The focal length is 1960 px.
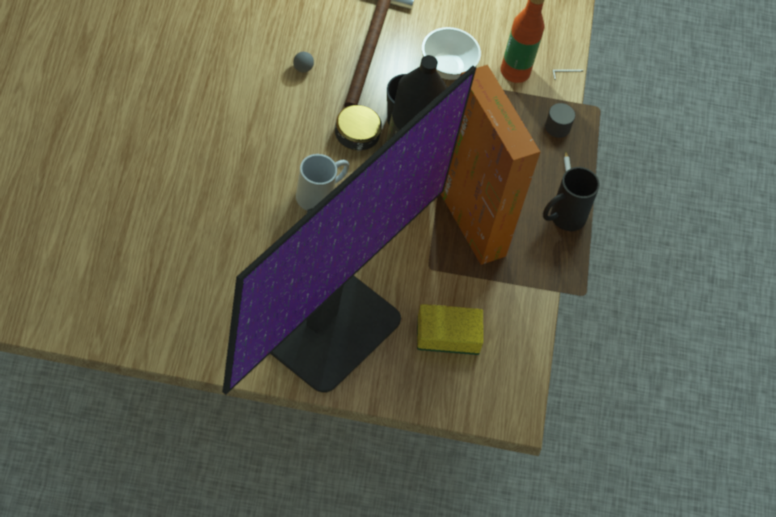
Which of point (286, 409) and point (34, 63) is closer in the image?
point (34, 63)

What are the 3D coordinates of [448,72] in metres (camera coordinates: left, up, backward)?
(-0.113, 0.350, -3.688)

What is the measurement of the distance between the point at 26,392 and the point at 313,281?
1.019m

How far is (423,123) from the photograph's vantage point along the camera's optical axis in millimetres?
3099

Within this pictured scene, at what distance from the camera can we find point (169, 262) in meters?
3.438

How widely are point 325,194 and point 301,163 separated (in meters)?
0.069

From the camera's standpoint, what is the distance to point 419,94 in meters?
3.385

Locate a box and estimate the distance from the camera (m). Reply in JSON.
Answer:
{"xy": [490, 169], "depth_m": 3.350}

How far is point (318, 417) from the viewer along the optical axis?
3.991 meters

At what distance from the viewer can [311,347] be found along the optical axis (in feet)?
11.052

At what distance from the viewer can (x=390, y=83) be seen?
361.4 centimetres

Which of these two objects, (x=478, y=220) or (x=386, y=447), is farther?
(x=386, y=447)

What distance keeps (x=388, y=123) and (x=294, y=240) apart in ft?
2.502

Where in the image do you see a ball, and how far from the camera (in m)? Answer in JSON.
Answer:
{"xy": [303, 61], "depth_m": 3.674}

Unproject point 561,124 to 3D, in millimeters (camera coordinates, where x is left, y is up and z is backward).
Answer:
(-324, 250, -3665)

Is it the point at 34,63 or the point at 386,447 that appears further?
the point at 386,447

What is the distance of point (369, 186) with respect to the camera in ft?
10.089

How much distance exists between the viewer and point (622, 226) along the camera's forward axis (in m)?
4.351

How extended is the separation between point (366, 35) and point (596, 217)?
2.803 ft
